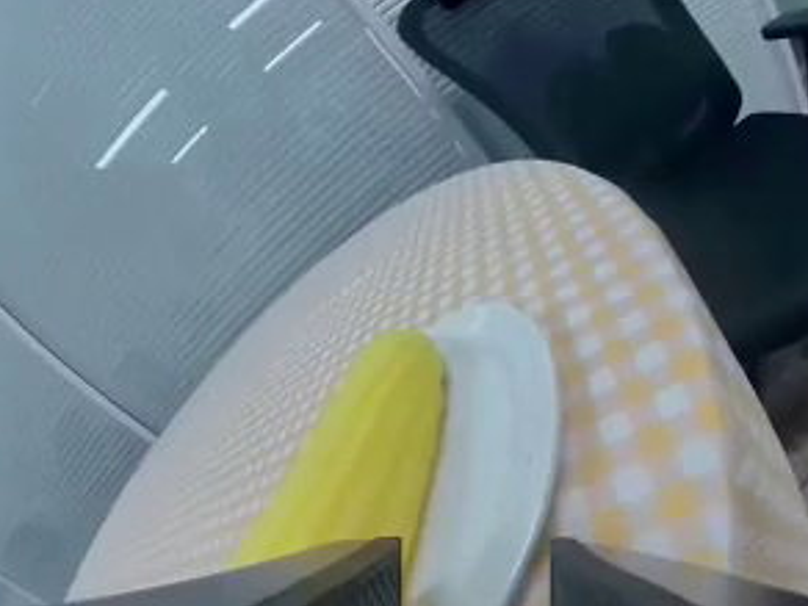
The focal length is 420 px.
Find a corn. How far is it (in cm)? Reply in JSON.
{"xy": [361, 474], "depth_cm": 13.4}
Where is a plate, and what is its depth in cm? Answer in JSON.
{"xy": [491, 499], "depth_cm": 13.6}
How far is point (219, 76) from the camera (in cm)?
69.6
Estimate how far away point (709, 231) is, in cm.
60.5
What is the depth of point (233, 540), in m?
0.235
